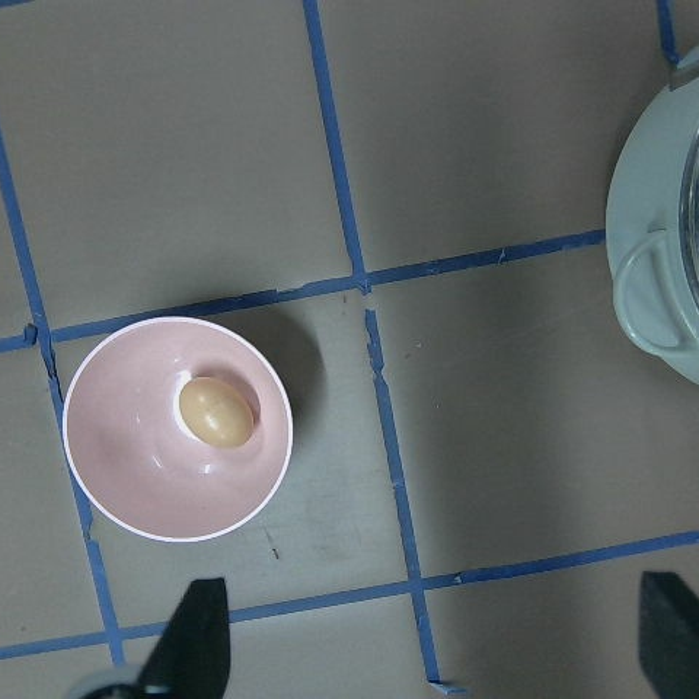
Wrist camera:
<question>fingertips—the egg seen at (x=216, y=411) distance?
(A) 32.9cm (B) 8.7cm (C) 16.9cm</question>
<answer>A</answer>
